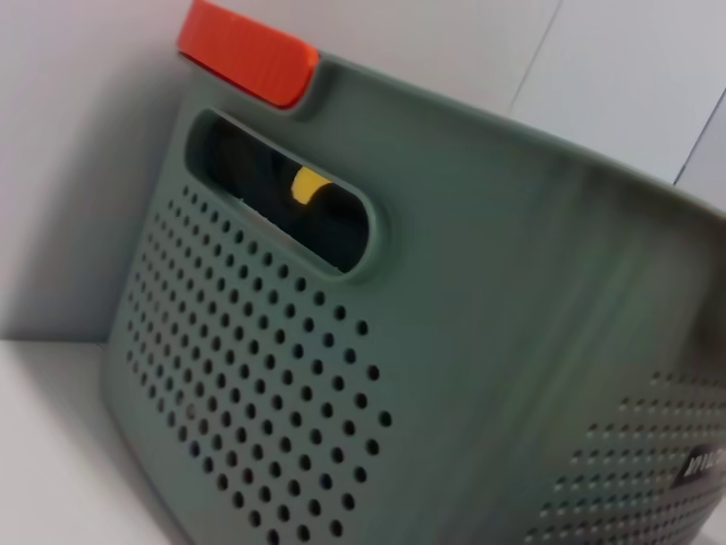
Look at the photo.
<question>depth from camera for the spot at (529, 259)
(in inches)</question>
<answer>About 7.0 inches.</answer>
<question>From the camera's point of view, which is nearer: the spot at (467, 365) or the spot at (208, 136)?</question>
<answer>That would be the spot at (467, 365).</answer>
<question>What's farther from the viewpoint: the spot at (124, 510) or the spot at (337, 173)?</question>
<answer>the spot at (124, 510)</answer>
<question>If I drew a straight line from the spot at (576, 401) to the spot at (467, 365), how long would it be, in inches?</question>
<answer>1.3 inches or so.</answer>
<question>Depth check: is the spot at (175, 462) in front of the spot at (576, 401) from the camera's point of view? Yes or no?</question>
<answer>no</answer>
